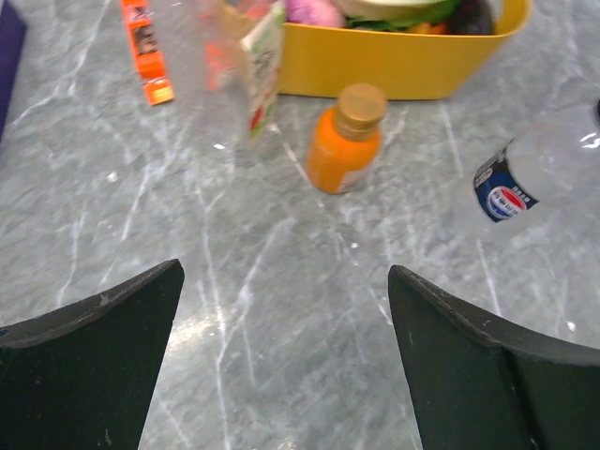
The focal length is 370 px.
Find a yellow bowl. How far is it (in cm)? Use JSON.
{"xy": [411, 66], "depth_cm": 36.6}
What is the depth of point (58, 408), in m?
0.075
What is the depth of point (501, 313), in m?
0.378
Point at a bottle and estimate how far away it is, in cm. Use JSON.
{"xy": [347, 138], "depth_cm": 31.1}
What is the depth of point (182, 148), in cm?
39.3
